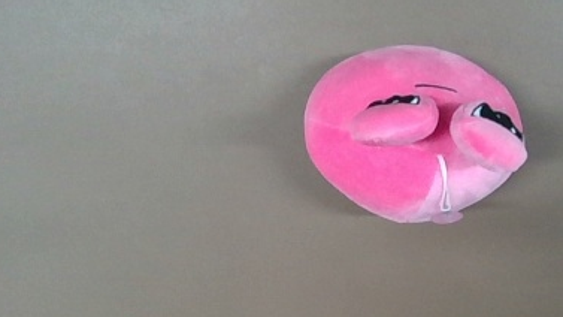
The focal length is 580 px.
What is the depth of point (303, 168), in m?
0.578
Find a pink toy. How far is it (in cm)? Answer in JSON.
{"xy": [414, 129], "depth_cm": 38.7}
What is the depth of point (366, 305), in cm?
61.1
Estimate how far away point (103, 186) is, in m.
0.588
